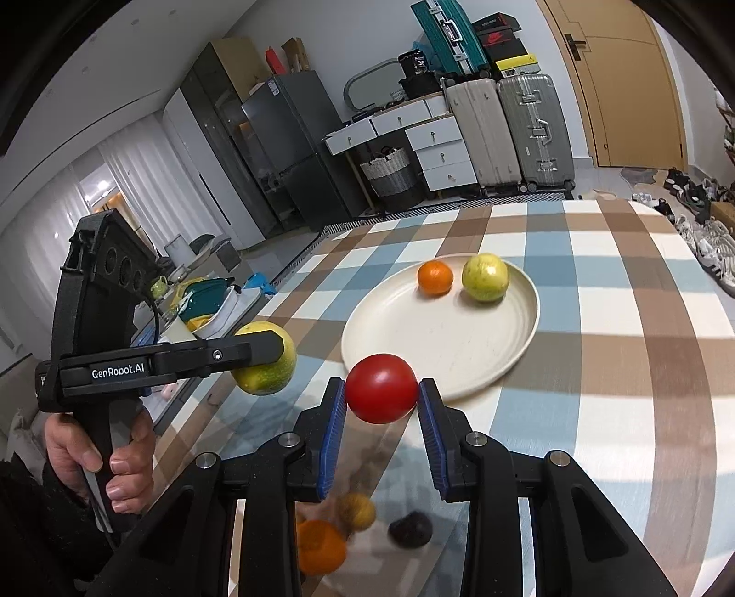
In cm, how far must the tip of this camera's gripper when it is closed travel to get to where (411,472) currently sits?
7.7

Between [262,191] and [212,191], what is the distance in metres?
0.76

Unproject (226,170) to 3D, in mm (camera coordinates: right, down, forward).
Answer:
(-1565, -1504, 2264)

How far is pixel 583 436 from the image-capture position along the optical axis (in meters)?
0.13

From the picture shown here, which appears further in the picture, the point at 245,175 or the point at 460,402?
the point at 245,175

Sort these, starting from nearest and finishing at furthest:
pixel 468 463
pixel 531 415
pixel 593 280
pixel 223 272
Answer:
pixel 468 463 < pixel 531 415 < pixel 593 280 < pixel 223 272

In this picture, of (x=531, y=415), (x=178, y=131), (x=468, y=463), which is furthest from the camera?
(x=178, y=131)

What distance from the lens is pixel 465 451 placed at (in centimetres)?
7.0

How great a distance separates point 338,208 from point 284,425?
2.13 m

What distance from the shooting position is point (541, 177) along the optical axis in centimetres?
138.3

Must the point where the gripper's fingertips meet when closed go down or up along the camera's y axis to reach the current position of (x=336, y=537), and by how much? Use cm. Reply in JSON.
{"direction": "down", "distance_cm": 9.5}

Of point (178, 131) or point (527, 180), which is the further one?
point (178, 131)

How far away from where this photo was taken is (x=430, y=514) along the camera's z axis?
5.48 inches

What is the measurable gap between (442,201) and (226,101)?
2.10m

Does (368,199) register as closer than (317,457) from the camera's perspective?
No

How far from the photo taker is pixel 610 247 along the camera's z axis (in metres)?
0.24

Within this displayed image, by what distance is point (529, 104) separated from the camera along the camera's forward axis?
3.497ft

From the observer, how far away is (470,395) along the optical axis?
0.19 meters

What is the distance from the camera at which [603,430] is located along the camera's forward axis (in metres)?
0.13

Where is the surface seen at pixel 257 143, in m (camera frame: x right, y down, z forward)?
(-1.069, -1.519, 1.940)

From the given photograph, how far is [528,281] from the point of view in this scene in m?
0.22

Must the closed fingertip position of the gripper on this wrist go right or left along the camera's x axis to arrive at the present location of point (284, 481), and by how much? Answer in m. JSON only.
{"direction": "left", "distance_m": 0.025}

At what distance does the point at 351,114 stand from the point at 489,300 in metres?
2.32

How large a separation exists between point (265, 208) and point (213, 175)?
783 mm

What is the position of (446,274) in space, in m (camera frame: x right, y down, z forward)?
(0.065, -0.044, 0.275)

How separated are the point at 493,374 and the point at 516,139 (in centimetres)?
172.8

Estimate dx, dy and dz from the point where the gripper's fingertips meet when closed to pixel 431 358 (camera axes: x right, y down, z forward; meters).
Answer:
(0.041, -0.003, 0.105)
